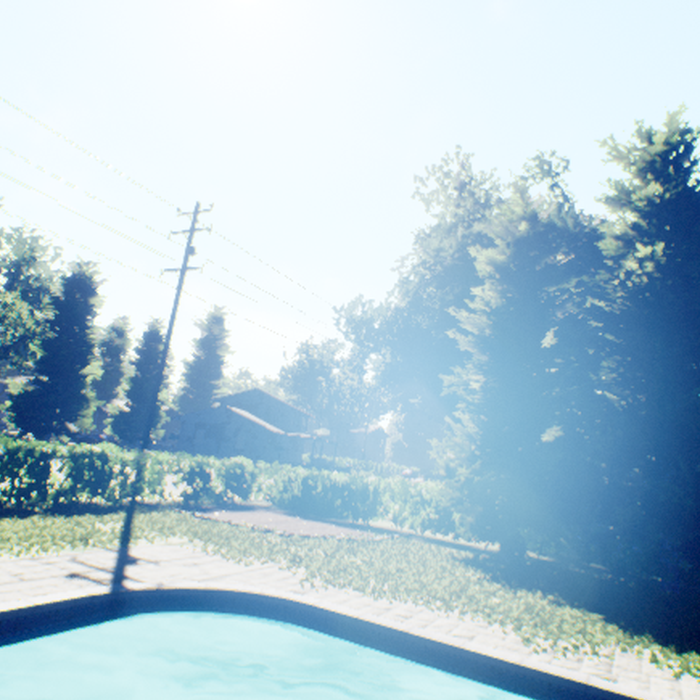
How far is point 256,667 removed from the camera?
8.82 meters

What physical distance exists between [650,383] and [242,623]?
11.8m

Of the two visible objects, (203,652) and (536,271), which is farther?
(536,271)

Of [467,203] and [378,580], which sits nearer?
[378,580]

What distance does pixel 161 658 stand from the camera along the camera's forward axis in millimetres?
8602

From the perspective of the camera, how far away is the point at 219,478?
22065 millimetres

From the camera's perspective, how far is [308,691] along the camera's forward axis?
27.7ft

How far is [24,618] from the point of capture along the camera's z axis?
23.3ft

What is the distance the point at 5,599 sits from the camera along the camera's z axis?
24.1 feet

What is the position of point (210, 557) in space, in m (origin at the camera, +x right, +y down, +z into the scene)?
(-2.98, 4.45, 11.38)

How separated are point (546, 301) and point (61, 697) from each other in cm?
1438

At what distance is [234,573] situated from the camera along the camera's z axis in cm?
1023

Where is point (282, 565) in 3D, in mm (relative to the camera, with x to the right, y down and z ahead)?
(-1396, 4533, 11114)

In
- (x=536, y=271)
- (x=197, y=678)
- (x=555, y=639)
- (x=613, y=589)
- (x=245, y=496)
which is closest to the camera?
(x=555, y=639)

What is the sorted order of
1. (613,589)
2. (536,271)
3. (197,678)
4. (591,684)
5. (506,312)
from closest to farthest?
(591,684) < (197,678) < (613,589) < (506,312) < (536,271)

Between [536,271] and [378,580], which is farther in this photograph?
[536,271]

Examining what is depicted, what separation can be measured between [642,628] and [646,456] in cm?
576

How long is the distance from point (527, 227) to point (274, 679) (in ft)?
49.7

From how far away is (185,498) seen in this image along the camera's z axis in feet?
63.4

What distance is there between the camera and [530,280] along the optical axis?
15986 millimetres

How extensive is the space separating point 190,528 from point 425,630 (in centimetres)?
844

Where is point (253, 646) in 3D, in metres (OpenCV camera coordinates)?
(-1.59, 4.95, 8.89)

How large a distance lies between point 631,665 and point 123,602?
7725 millimetres
